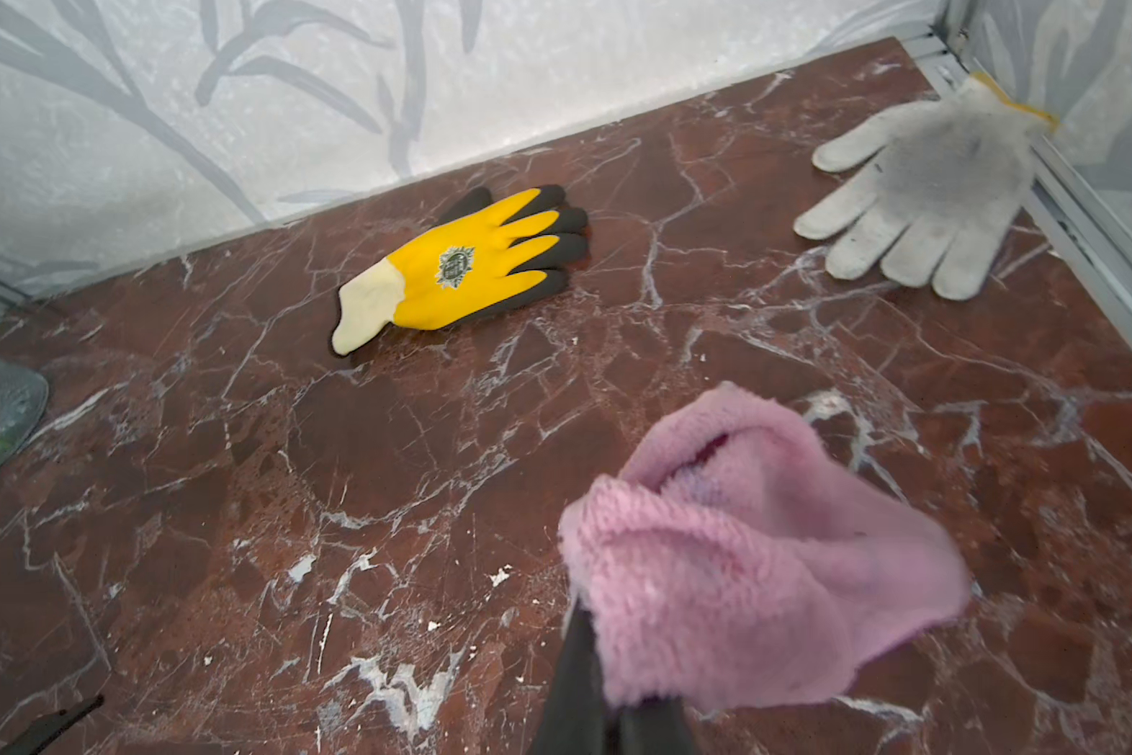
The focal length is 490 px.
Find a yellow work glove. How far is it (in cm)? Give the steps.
Pixel: (487, 261)
Opposite edges: (338, 291), (585, 224)
Apparent span = √((585 − 338)² + (291 − 224)²) = 256 px
Real span ≈ 23.9 cm
Distance from the camera = focal length × real span / apparent span = 490 × 23.9 / 256 = 45.7 cm
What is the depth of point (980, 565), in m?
0.259
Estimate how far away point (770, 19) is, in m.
0.489
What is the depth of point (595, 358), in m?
0.379
